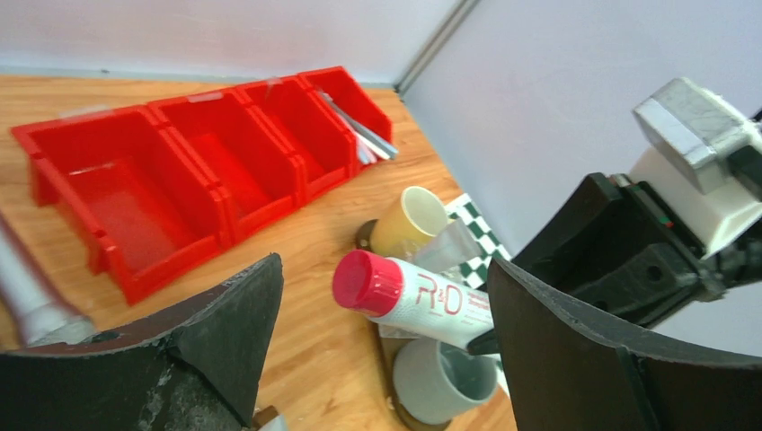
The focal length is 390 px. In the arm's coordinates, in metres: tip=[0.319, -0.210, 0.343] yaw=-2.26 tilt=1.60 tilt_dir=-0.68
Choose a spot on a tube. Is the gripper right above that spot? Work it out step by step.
Tube: at (405, 296)
Spot straight below the gripper: (353, 292)
Gap right in the image: about 0.024 m
Gap up in the image: about 0.003 m
Image right, in the arm's axes = (cos(yaw), sin(yaw)) = (cos(-2.26), sin(-2.26)) = (-0.636, -0.772)
Image up, in the arm's axes = (-sin(yaw), cos(yaw)) = (0.772, -0.636)
Move = gap right * image right + gap up * image up = 0.024 * (-0.636, -0.772) + 0.003 * (0.772, -0.636) = (-0.013, -0.020) m
New position = tip + move = (0.319, -0.210) + (-0.013, -0.020) = (0.306, -0.230) m
Length of the move = sqrt((-0.013)^2 + (-0.020)^2) = 0.024 m
Lined up (within 0.02 m)? 0.024 >= 0.02, so no
